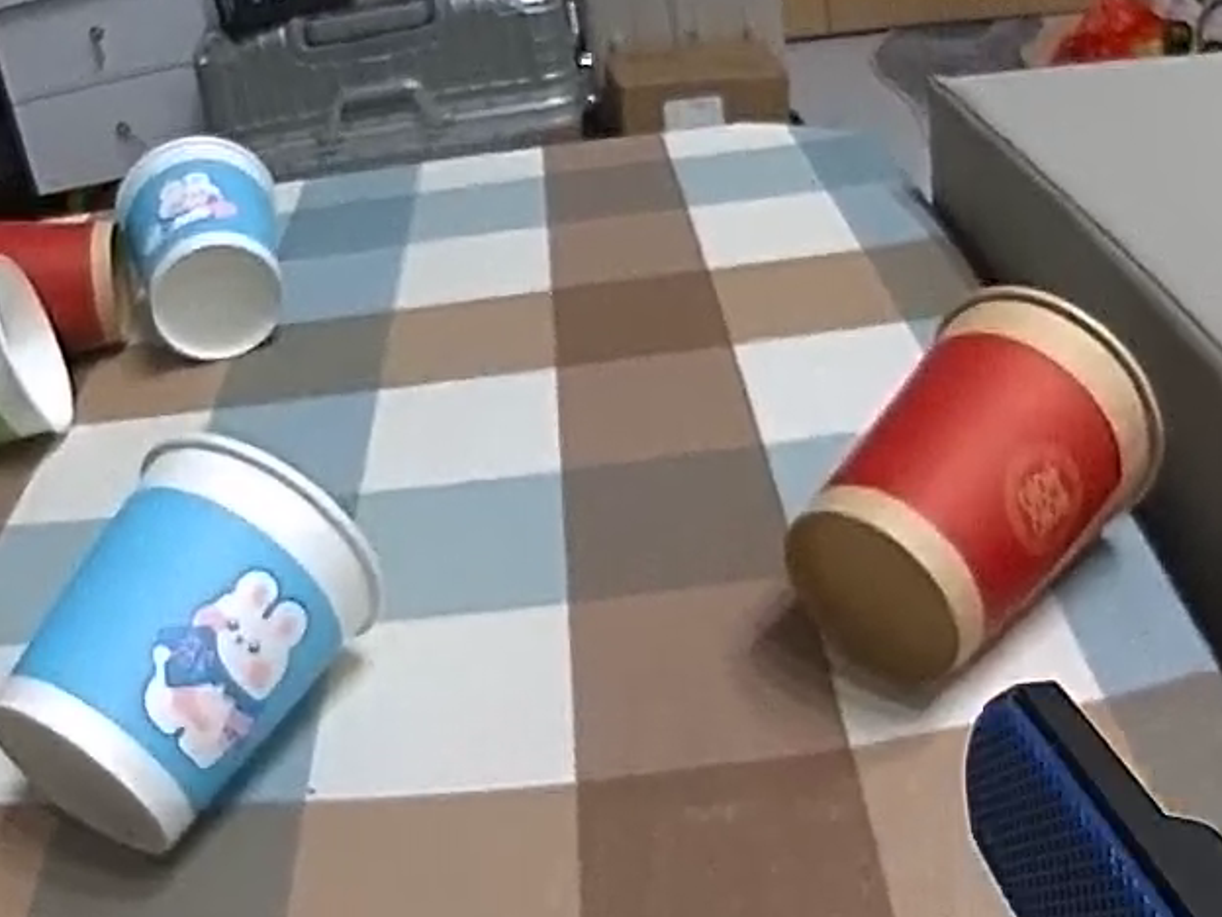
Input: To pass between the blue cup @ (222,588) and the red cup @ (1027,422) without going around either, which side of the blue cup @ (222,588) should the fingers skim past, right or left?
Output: Right
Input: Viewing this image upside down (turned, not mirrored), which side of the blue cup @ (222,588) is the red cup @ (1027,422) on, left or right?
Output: Left
